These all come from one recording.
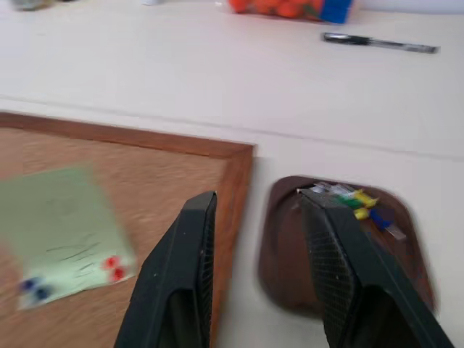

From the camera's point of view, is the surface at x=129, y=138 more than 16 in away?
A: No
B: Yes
A
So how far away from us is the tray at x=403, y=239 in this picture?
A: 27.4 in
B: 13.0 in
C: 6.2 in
C
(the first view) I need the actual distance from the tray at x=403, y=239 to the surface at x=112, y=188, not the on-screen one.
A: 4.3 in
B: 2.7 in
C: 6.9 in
C
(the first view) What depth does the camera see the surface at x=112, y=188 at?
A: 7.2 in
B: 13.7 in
A
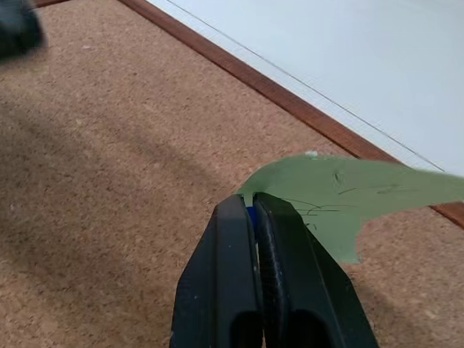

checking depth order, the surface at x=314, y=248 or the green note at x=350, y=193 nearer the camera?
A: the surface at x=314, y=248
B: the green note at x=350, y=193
A
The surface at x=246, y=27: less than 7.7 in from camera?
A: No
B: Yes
A
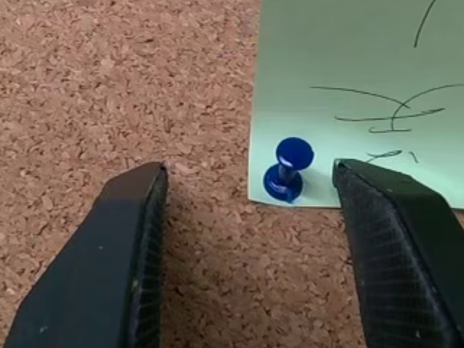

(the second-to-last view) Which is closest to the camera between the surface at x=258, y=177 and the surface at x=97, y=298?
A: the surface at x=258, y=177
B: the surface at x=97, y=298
A
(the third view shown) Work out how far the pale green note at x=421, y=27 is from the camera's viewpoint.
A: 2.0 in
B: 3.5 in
B
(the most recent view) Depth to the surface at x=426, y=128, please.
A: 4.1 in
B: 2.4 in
A
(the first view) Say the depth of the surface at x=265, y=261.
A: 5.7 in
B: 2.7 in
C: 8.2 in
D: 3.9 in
A
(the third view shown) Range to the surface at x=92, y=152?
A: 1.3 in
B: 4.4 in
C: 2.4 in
B
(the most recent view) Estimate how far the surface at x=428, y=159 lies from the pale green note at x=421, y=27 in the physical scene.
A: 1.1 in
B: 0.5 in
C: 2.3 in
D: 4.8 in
A
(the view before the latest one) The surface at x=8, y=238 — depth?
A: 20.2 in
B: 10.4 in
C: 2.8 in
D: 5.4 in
D
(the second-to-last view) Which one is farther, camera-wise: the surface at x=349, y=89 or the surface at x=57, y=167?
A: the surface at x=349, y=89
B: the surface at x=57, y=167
A
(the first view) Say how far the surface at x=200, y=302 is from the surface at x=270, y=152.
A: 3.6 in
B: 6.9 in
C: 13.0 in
B
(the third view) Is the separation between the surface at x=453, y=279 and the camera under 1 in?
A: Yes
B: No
B
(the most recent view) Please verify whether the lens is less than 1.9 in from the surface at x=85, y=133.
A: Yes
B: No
B
